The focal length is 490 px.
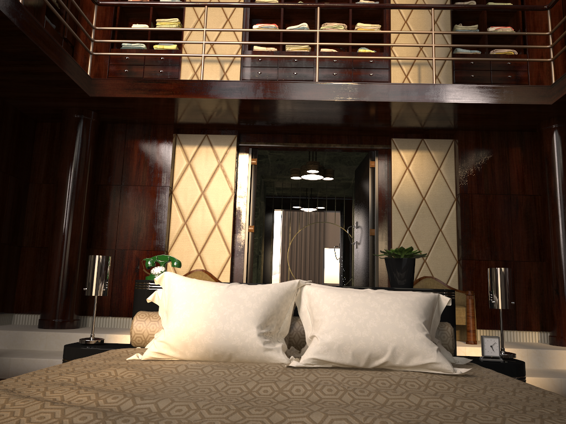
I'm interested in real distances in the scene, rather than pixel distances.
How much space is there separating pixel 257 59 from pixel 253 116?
0.87 m

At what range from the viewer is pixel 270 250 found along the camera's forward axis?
6497 millimetres

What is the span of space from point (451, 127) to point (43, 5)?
3922mm

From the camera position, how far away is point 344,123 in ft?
14.9

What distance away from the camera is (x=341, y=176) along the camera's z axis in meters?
6.31

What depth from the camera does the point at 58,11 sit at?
4881mm

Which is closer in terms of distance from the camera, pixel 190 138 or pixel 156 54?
pixel 156 54

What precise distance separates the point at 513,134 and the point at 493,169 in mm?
391

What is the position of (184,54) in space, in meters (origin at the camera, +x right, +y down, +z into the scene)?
(-0.84, -1.34, 4.18)

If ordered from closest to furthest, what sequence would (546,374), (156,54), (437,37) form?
(546,374)
(156,54)
(437,37)

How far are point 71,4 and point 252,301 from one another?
4588mm

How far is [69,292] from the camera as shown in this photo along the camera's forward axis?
4.14 meters

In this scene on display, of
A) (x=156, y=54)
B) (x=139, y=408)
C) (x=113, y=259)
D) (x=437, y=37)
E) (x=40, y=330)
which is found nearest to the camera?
(x=139, y=408)

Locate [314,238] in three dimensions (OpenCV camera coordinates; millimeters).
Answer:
(422, 356, 6508)

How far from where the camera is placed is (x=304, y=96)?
4.04m

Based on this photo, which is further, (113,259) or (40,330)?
(113,259)

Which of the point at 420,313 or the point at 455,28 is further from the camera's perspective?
the point at 455,28

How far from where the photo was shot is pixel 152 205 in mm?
4587

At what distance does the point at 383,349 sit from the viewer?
151cm

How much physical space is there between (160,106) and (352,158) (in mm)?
2606

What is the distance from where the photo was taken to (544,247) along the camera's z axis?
4411 millimetres

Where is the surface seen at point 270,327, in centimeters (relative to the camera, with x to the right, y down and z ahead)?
(-4, 38, 162)

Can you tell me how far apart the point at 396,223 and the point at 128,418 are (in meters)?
3.98
